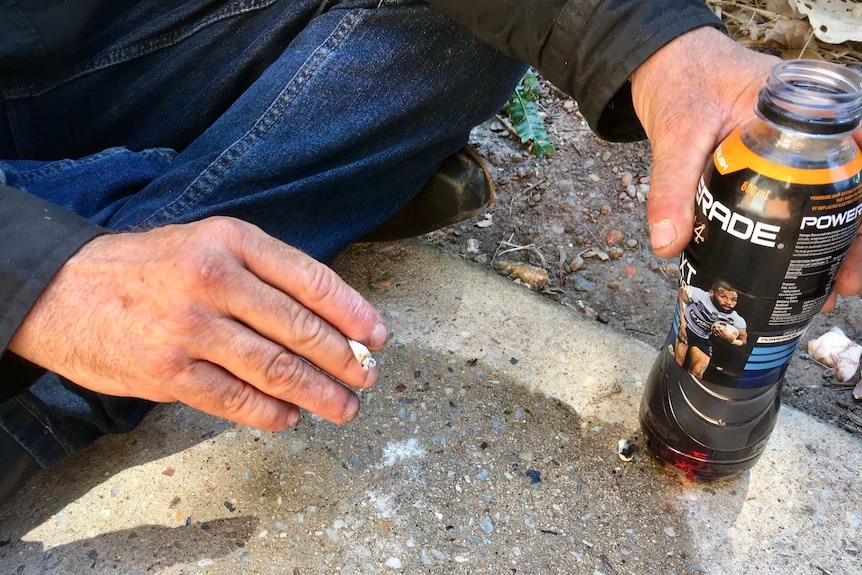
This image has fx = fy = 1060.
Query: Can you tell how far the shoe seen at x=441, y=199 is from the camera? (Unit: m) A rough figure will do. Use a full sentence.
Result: The distance between the lens and the shoe seen at x=441, y=199 is 0.69 meters.
